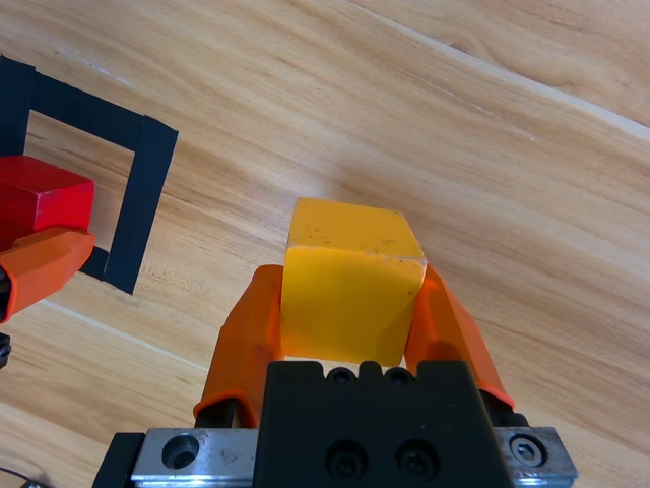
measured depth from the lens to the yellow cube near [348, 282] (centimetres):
12.1
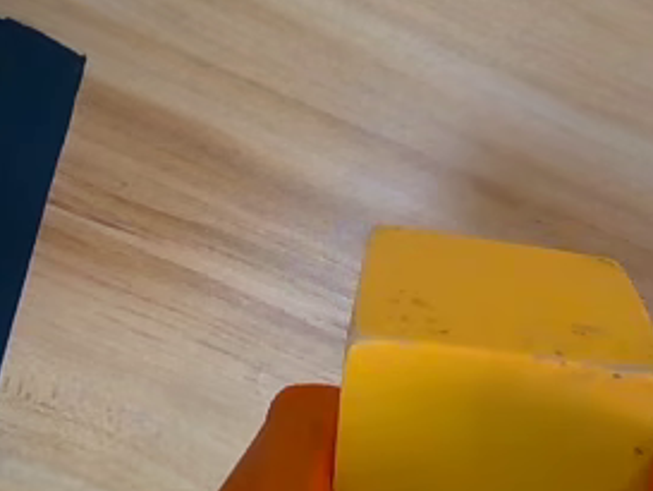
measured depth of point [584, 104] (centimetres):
19.8
